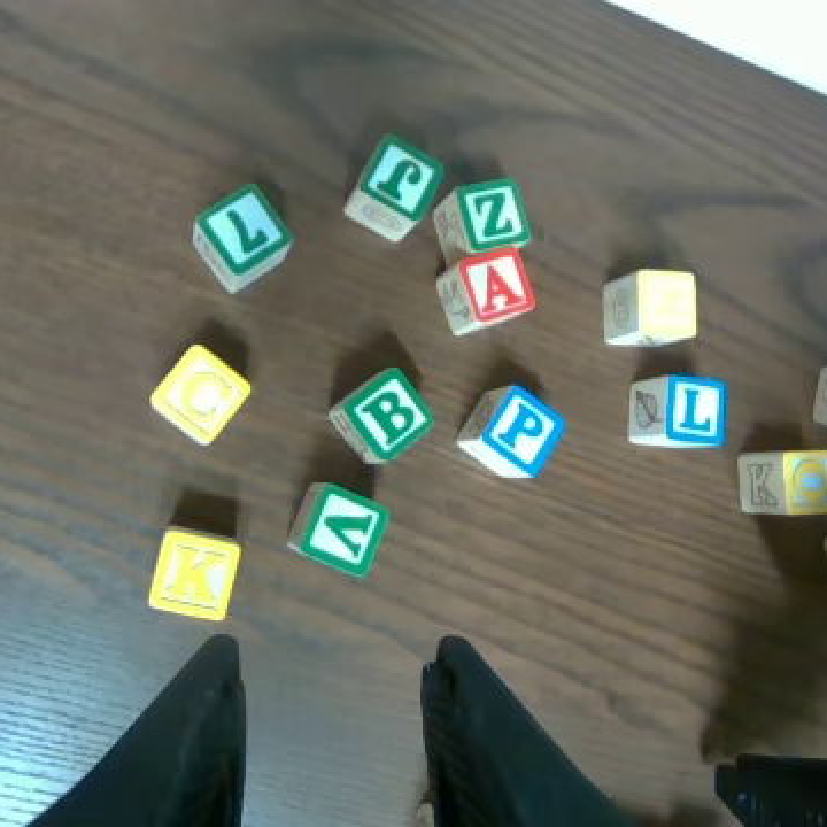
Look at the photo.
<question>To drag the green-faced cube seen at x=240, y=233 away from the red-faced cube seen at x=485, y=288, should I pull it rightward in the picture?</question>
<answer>no</answer>
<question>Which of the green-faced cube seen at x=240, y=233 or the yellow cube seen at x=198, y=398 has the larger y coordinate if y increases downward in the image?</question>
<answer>the yellow cube</answer>
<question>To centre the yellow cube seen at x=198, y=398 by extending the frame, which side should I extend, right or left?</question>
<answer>left</answer>
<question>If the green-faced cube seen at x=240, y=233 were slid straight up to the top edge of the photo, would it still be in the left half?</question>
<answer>yes</answer>
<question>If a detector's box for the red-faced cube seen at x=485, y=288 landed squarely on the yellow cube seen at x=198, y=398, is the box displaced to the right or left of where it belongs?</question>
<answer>left</answer>
